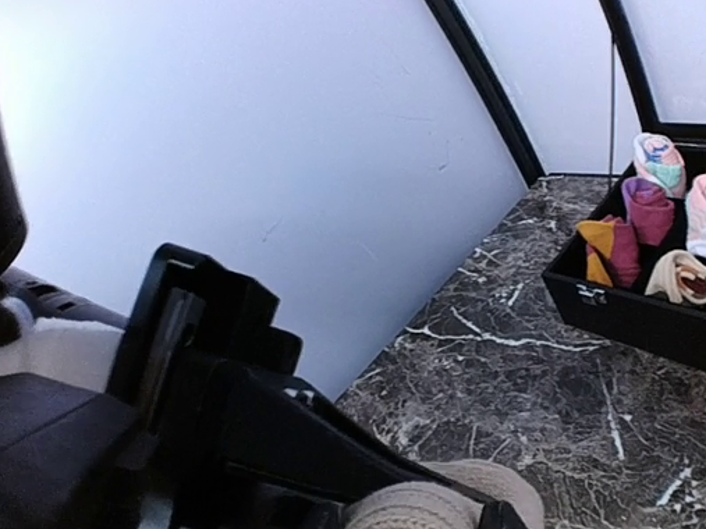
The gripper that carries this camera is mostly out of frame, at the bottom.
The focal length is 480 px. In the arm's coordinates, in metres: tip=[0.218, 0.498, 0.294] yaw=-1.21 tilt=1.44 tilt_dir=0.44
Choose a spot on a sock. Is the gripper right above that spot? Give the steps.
Sock: at (613, 251)
Where the gripper would land: (412, 525)
Gap right in the picture ≈ 0.106 m
Gap up in the picture ≈ 0.337 m
Picture right, in the arm's axes = (cos(yaw), sin(yaw)) = (cos(-1.21), sin(-1.21)) = (0.353, -0.936)
Picture up, in the arm's axes = (-sin(yaw), cos(yaw)) = (0.936, 0.353)
Move = gap right · picture right + gap up · picture up = 0.106 · (0.353, -0.936) + 0.337 · (0.936, 0.353) = (0.353, 0.020) m
Goal = tip + move = (0.218, 0.498) + (0.353, 0.020) = (0.571, 0.518) m
Distance to move = √(0.353² + 0.020²) = 0.354 m
Lined up (within 0.02 m)? 0.354 ≥ 0.02, so no
